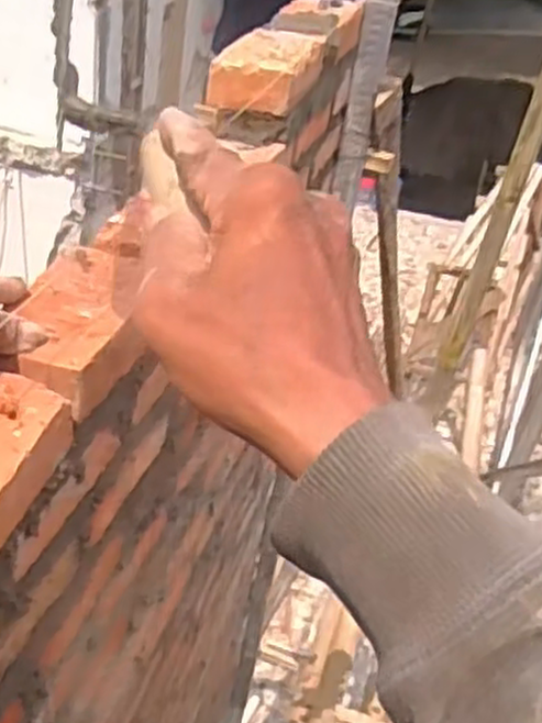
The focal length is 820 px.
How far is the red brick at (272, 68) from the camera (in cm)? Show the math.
Opposite edges: (208, 69), (322, 69)
Actual span ≈ 11.3 cm
Apparent span = 322 − 208 = 114 px
Distance = focal length × actual span ÷ apparent span = 820 × 11.3 ÷ 114 = 81.3 cm
